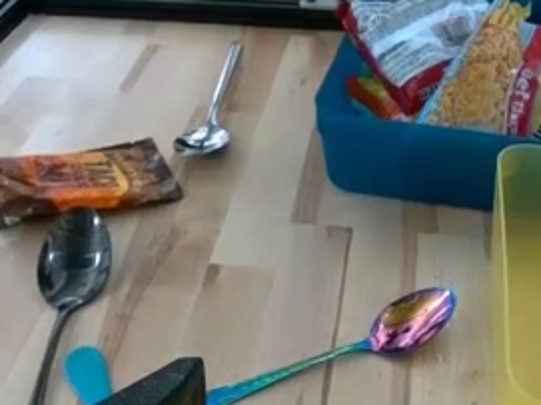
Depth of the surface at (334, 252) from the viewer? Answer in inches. Somewhere near 16.5 inches.
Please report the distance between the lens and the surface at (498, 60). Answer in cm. The depth is 41.2 centimeters.
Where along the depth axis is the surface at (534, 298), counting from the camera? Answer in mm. About 375 millimeters.
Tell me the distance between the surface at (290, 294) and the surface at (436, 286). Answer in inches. It comes to 3.5 inches.
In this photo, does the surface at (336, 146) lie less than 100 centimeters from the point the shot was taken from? yes
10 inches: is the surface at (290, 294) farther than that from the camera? yes
